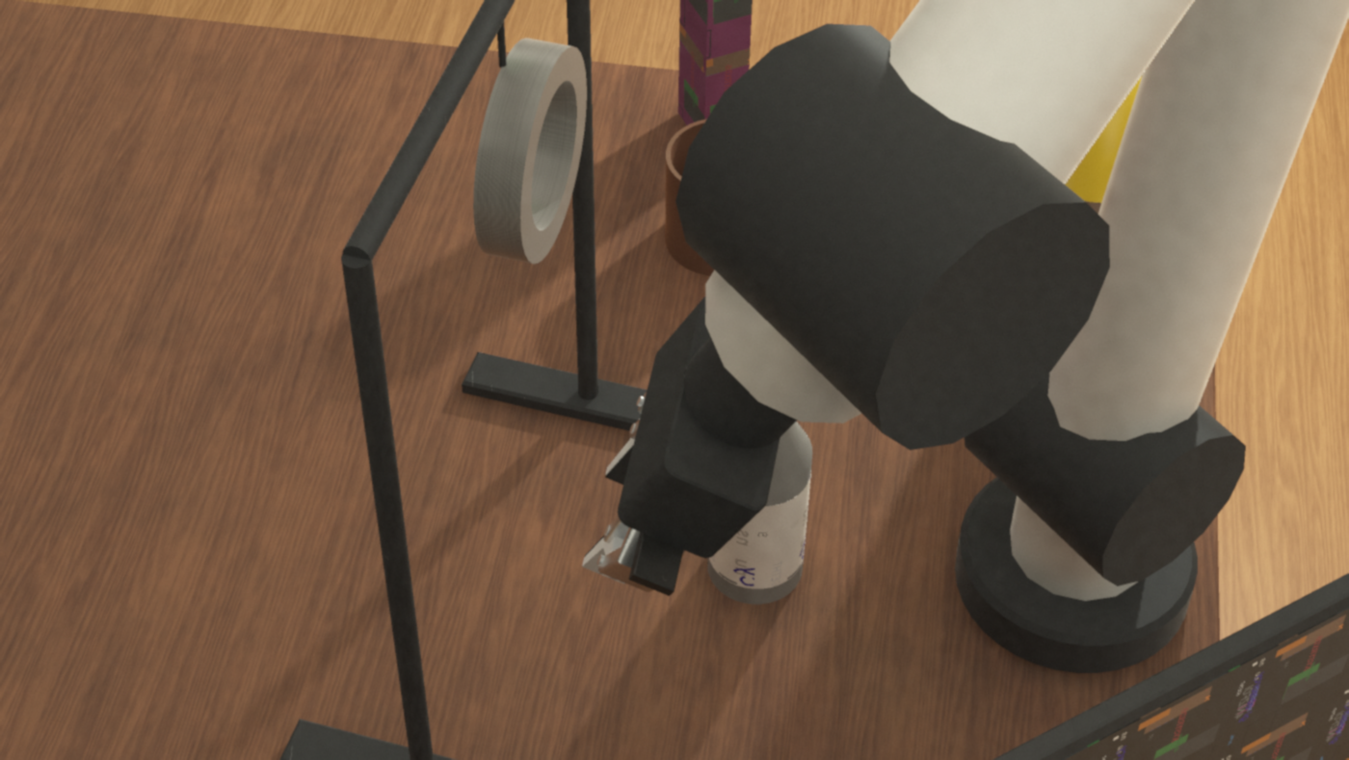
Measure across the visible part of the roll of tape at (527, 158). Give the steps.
Physical size: about 10.7 cm
Edge pixels: (509, 259), (549, 43)
Apparent size = sqrt((549 - 509)^2 + (259 - 43)^2) = 220 px
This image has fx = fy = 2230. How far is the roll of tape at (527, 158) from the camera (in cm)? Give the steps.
Distance = focal length * physical size / apparent size = 2230 * 10.7 / 220 = 108.5 cm
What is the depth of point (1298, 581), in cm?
210.4
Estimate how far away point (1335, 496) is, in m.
2.17
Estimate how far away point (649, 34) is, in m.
2.65
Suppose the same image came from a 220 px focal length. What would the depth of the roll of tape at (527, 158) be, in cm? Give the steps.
Distance = focal length * physical size / apparent size = 220 * 10.7 / 220 = 10.7 cm
